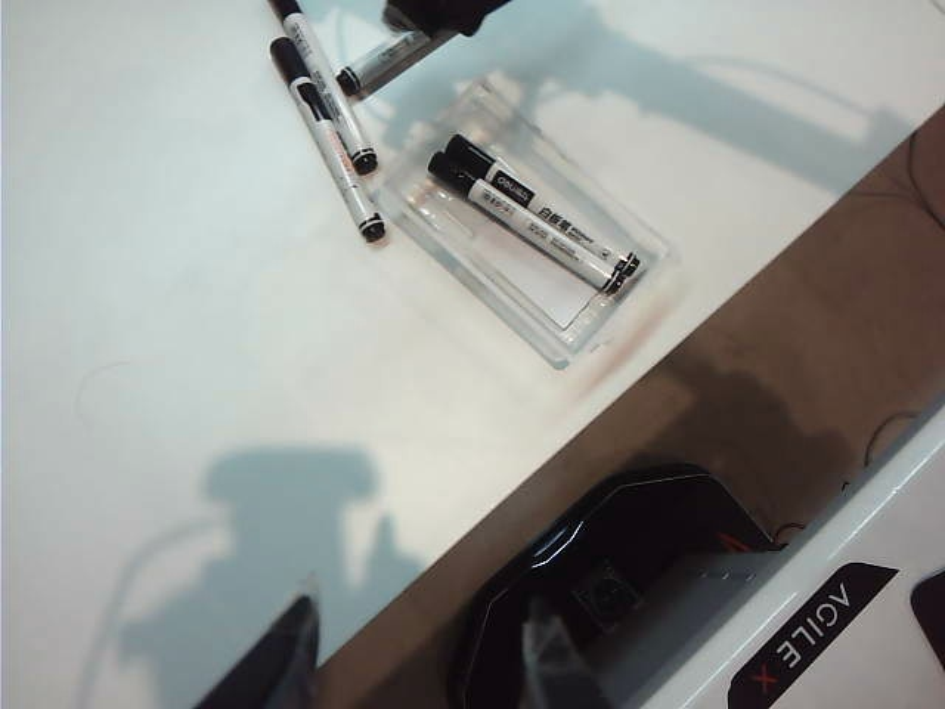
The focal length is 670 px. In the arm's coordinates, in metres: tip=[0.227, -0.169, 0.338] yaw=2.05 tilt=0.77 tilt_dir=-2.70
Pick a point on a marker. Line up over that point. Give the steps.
Marker: at (284, 52)
Where the gripper would land: (440, 557)
Gap right in the image ≈ -0.115 m
Gap up in the image ≈ 0.309 m
Image right, in the arm's axes = (cos(yaw), sin(yaw)) = (cos(2.05), sin(2.05)) = (-0.461, 0.887)
Image up, in the arm's axes = (-sin(yaw), cos(yaw)) = (-0.887, -0.461)
Move = gap right * image right + gap up * image up = -0.115 * (-0.461, 0.887) + 0.309 * (-0.887, -0.461) = (-0.221, -0.244) m
Goal = tip + move = (0.227, -0.169) + (-0.221, -0.244) = (0.006, -0.413) m
Distance to move = sqrt((-0.221)^2 + (-0.244)^2) = 0.329 m
Lined up before the move (within 0.02 m)? 0.329 >= 0.02, so no
